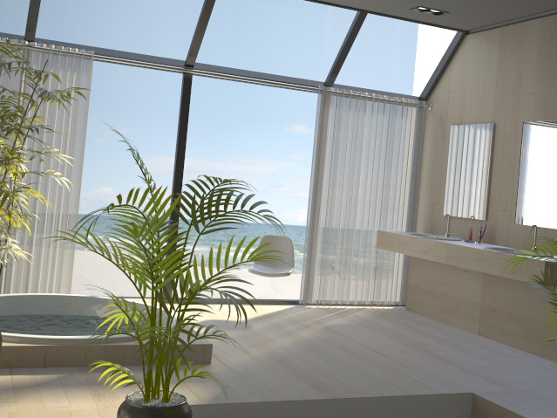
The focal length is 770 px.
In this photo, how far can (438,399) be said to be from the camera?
14.9ft

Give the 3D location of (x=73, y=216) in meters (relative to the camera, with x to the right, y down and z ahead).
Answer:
(-1.69, 0.06, 6.55)

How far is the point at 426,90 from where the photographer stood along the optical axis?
25.4ft

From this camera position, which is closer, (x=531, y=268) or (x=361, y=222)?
(x=531, y=268)

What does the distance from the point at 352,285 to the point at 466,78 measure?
2287 millimetres

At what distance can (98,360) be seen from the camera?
4.62m

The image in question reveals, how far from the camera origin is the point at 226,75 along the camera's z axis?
22.7 ft

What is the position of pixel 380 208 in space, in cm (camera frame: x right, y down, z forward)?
(101, -1, 758)

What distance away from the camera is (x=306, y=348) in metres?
5.53

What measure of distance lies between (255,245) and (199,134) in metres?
2.80

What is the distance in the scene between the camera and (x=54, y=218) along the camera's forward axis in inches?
256

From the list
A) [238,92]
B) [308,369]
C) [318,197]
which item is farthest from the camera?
[238,92]

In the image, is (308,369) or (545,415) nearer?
(545,415)

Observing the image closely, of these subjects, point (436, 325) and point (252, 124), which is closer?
point (436, 325)

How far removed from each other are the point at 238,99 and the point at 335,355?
12.6 meters

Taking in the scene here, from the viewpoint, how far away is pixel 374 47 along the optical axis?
17.7 m

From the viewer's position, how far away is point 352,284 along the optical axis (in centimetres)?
756

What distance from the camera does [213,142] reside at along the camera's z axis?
1741cm

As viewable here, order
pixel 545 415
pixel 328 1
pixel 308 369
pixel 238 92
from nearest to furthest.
pixel 545 415, pixel 308 369, pixel 328 1, pixel 238 92

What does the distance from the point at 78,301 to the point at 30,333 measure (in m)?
0.80

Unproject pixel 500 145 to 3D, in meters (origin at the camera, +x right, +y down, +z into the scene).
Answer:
(1.95, -0.56, 6.64)

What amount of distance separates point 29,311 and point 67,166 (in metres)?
1.27

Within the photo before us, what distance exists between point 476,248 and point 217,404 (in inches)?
111
